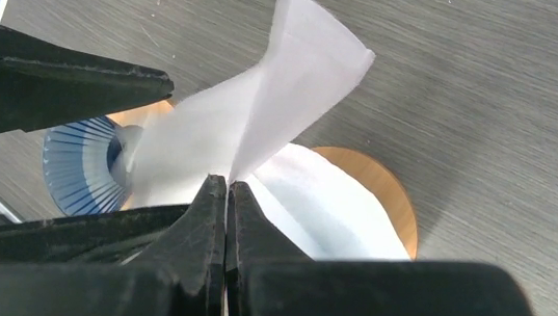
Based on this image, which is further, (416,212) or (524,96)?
(416,212)

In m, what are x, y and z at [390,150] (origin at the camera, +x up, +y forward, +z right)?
(0.007, 0.400, 0.095)

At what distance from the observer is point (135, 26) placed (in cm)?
49.3

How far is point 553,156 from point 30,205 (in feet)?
1.891

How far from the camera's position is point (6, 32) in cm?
12.3

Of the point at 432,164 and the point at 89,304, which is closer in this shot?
the point at 89,304

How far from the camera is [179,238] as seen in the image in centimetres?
9.2

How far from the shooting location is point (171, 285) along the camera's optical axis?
0.038 m

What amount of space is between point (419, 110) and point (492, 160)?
0.068m

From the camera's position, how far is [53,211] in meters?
0.552

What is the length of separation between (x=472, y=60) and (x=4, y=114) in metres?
0.344

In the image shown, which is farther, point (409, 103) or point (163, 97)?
point (409, 103)

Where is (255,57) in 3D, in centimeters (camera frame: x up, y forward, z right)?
(10.0, 44.2, -2.4)

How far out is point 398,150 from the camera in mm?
397

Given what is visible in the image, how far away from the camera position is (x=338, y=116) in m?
0.414

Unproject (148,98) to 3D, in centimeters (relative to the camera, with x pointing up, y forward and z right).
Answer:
(2.2, 16.2, -4.9)

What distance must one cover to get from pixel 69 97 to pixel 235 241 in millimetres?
90

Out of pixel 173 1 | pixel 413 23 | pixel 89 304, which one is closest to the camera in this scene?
pixel 89 304

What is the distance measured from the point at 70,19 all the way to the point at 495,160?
49.0 cm

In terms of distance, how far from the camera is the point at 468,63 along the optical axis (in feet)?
1.230

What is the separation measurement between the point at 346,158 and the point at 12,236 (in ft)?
0.799

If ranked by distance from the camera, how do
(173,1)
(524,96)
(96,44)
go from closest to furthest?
(524,96)
(173,1)
(96,44)

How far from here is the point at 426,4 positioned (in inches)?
15.10
